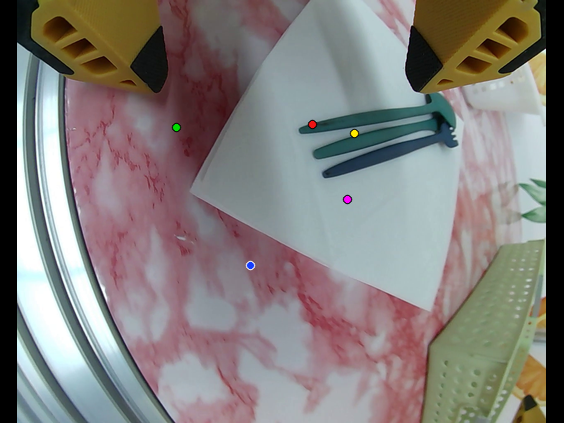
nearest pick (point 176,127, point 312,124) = point 176,127
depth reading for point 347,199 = 6 inches
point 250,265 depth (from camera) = 5 inches
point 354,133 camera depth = 6 inches
